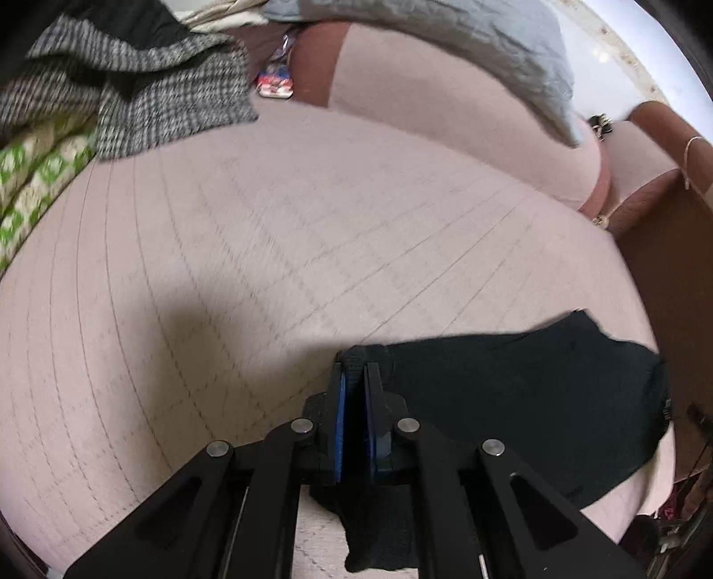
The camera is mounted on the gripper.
How much further from the lens than the spot at (423,306) is the spot at (252,154)?

5.2 cm

Checking: how far is the spot at (331,192) from my camera right now?

25.7 cm

distance from camera to the spot at (341,354)?

16.6 cm

Give the depth of the spot at (397,439) relative to the camera.

7.3 cm

